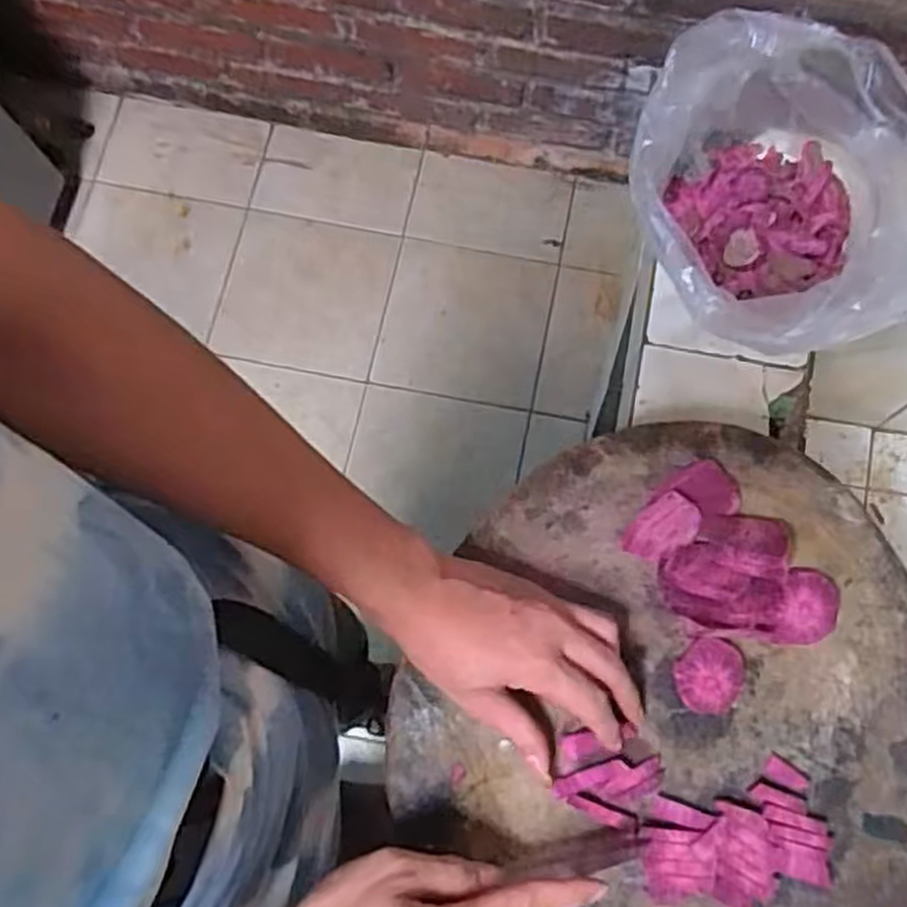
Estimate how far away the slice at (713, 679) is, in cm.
50.9
